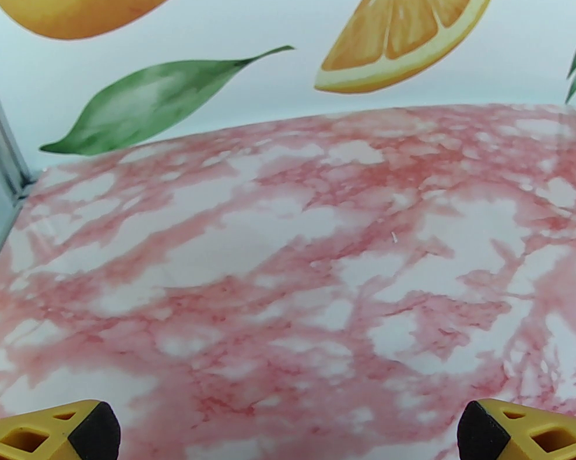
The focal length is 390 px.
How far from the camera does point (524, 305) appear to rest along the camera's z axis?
205mm

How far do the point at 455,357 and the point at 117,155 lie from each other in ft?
1.18

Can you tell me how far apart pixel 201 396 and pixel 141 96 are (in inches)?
12.90

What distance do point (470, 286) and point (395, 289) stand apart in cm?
4.8

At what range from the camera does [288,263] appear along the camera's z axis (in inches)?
9.84

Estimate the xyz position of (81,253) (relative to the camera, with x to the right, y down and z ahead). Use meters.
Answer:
(-0.160, 0.017, 0.274)

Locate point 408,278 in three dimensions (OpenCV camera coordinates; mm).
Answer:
(74, 29, 232)

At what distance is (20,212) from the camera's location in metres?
0.33

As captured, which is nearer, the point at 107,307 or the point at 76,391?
the point at 76,391

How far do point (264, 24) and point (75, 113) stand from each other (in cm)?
23.3

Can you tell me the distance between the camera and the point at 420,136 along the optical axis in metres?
0.35

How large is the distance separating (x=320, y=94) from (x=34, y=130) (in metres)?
0.34

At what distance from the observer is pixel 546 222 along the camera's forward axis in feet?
0.83

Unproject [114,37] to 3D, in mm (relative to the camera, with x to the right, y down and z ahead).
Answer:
(-178, -199, 338)

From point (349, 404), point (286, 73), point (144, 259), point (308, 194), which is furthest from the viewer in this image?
point (286, 73)

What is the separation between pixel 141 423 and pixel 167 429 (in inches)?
0.59

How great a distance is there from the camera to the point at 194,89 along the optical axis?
1.292ft

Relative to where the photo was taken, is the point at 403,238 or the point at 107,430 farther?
the point at 403,238

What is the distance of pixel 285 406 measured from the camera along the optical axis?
0.589 ft

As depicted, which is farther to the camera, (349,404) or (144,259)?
(144,259)

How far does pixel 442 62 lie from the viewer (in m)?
0.40

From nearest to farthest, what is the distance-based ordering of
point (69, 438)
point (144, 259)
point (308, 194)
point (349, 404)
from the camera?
point (69, 438) → point (349, 404) → point (144, 259) → point (308, 194)

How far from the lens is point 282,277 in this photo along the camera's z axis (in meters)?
0.24
